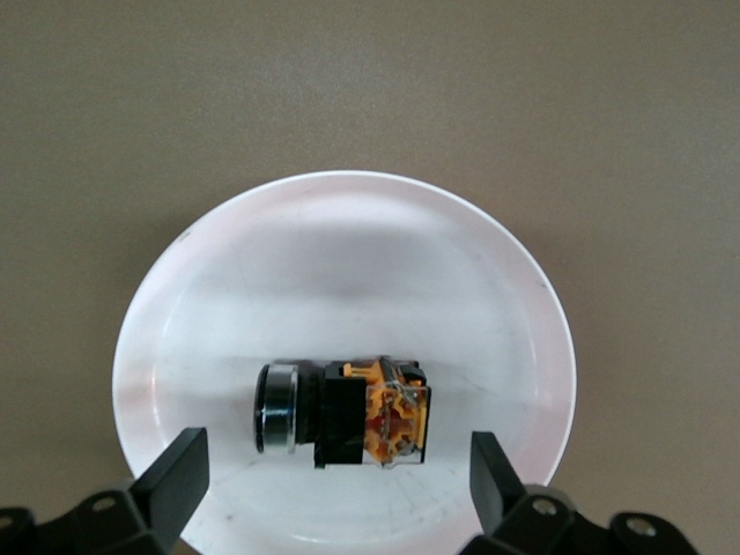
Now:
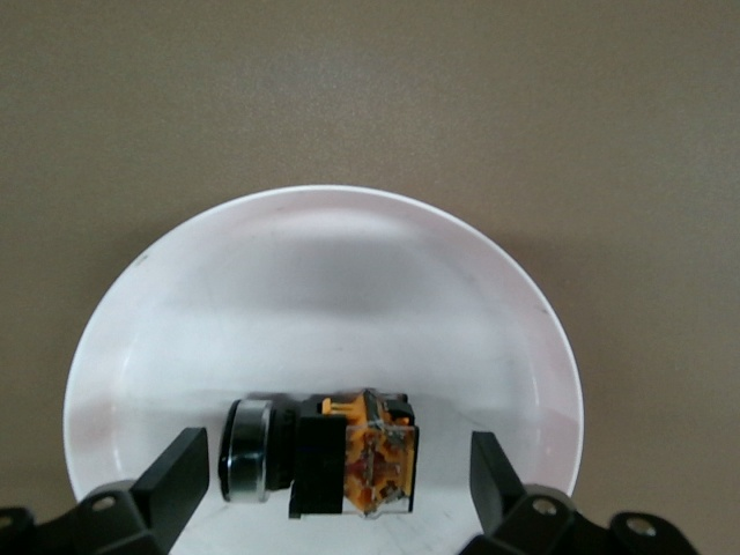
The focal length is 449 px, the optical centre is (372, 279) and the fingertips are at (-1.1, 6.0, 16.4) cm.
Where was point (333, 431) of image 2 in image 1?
[354, 391]
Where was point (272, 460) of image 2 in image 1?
[300, 417]
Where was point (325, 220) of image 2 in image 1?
[347, 202]
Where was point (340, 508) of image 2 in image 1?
[360, 459]
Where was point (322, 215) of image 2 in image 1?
[344, 198]
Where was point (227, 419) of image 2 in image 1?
[260, 379]
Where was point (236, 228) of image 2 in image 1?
[267, 209]
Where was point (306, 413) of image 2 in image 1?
[330, 375]
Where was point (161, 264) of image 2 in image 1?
[200, 241]
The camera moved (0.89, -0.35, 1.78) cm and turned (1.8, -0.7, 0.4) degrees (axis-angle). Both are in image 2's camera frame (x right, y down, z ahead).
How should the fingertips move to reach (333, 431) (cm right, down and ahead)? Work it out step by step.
Match in image 1: (354, 391)
Lens distortion: small
Corrected for the turn = (354, 391) rotated by (-1.8, 0.7, -0.4) degrees = (360, 406)
Shift in x = 360 - 333 = 27 px
Pixels from centre = 360 - 372 = -12 px
Depth = (focal length * move right - pixels from centre * move ahead) / shift = (449 * 0.89 - (-12) * 1.78) / 27 = (399.61 - (-21.36)) / 27 = 420.97 / 27 = 15.6 cm
Right of the camera = (x - centre x) * depth / focal length = (333 - 372) * 15.6 / 449 = -1.4 cm
Down from the camera = (y - centre y) * depth / focal length = (431 - 279) * 15.6 / 449 = 5.3 cm
From the fingertips = (right, down, depth) - fingertips = (-1.4, 5.3, 15.6) - (-1.1, 6.0, 16.4) = (-0.3, -0.7, -0.8) cm
If I closed now, would that point be between the fingertips? yes
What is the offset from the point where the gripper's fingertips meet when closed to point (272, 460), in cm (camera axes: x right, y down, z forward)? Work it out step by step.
Match in image 1: (300, 417)
Lens distortion: small
Corrected for the turn = (300, 417) rotated by (-1.8, 0.7, -0.4) degrees = (306, 433)
Shift in x = 306 - 272 = 34 px
Pixels from centre = 306 - 372 = -66 px
Depth = (focal length * move right - pixels from centre * move ahead) / shift = (449 * 0.89 - (-66) * 1.78) / 34 = (399.61 - (-117.48)) / 34 = 517.09 / 34 = 15.2 cm
Right of the camera = (x - centre x) * depth / focal length = (272 - 372) * 15.2 / 449 = -3.4 cm
Down from the camera = (y - centre y) * depth / focal length = (460 - 279) * 15.2 / 449 = 6.1 cm
From the fingertips = (right, down, depth) - fingertips = (-3.4, 6.1, 15.2) - (-1.1, 6.0, 16.4) = (-2.3, 0.1, -1.2) cm
If I closed now, would that point be between the fingertips? maybe
